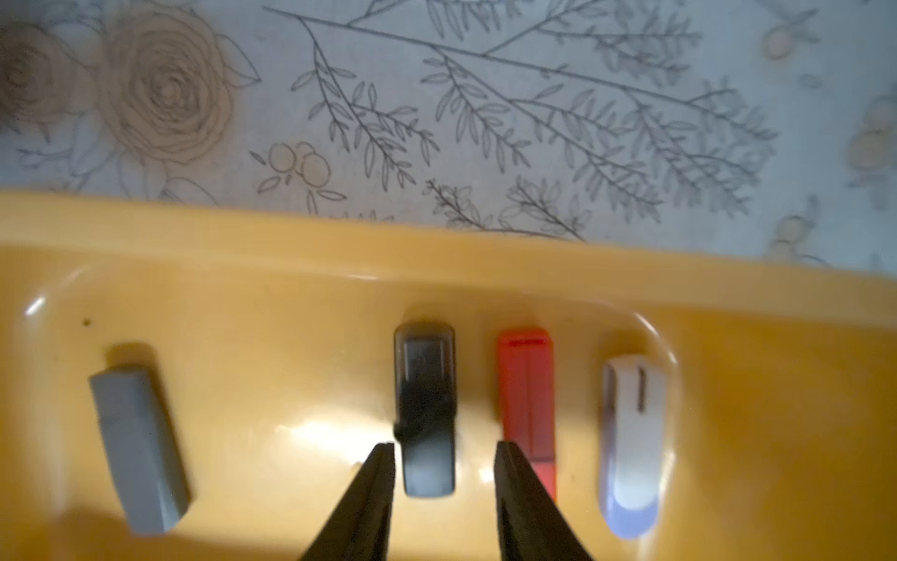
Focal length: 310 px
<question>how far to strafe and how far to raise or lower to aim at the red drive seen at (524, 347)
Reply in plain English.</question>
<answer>You'd go 2.4 cm right and 2.7 cm up.</answer>
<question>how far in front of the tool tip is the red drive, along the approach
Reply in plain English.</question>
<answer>Approximately 1.6 cm.</answer>
